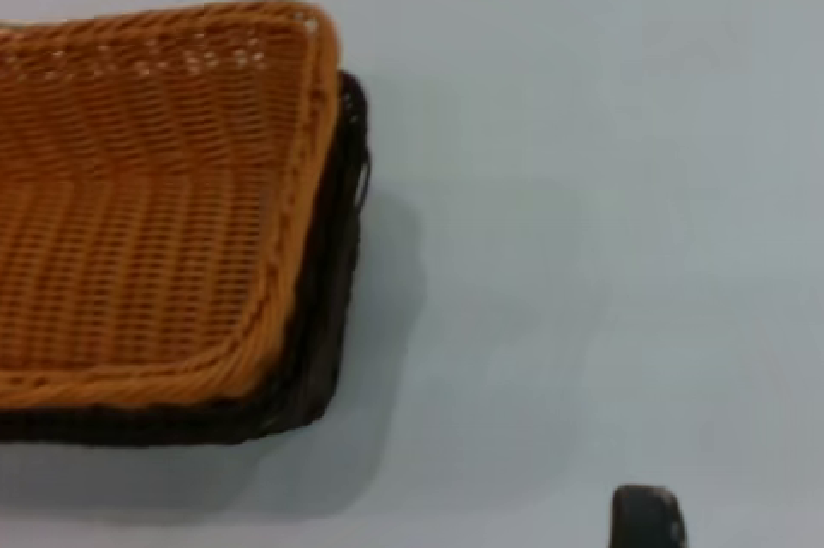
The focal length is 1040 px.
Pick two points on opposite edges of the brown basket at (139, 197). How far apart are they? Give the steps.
True size ~ 21.5 cm
Edge pixels: (177, 9), (177, 444)
Size in pixels = 444 - 9 = 435 px
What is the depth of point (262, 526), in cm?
50.1
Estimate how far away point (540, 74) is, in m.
0.627
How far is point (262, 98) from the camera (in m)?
0.543
